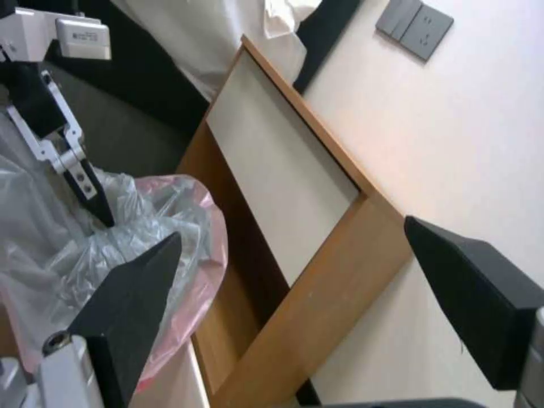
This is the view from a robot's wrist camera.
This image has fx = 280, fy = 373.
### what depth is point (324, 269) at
16.7 in

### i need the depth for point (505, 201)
20.5 in

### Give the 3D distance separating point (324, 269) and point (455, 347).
12.9 in

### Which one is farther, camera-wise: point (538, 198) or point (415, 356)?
Point (415, 356)

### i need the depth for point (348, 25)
32.0 in

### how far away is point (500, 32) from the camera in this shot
22.6 in

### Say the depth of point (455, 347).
20.9 in

